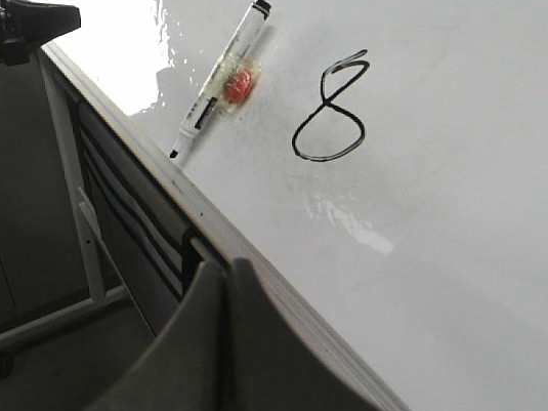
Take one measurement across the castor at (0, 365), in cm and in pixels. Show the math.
Real size ≈ 7.0 cm
Opposite edges: (0, 352), (0, 380)
Size in pixels = 380 - 352 = 28 px
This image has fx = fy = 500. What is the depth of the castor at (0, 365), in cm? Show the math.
Depth = focal length × real size / size in pixels = 500 × 7.0 / 28 = 125.0 cm
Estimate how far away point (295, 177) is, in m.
0.326
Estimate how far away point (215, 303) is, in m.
0.090
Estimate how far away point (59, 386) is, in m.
1.275
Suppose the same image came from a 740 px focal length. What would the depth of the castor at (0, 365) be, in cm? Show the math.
Depth = focal length × real size / size in pixels = 740 × 7.0 / 28 = 185.0 cm
